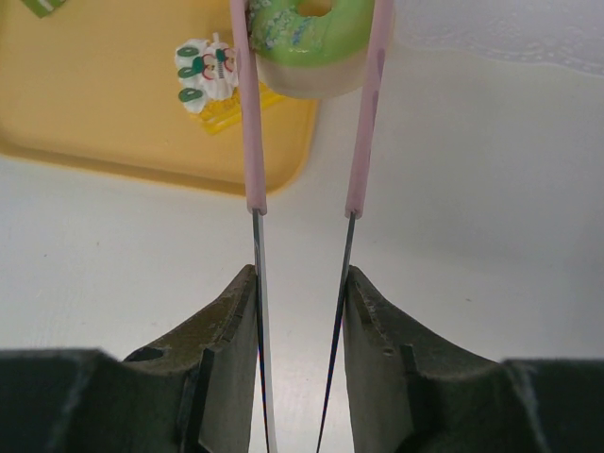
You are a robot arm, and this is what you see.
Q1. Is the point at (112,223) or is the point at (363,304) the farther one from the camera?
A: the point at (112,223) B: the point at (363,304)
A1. A

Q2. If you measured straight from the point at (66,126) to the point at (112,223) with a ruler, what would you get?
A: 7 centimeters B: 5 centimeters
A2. A

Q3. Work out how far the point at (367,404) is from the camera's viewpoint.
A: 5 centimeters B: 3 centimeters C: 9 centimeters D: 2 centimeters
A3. C

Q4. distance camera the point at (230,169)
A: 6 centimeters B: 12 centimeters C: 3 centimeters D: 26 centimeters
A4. D

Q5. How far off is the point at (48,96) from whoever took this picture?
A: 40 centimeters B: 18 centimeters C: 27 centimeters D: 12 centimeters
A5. C

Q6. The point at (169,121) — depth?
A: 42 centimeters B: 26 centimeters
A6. B

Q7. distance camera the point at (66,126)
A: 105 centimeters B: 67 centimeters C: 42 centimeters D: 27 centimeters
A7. D

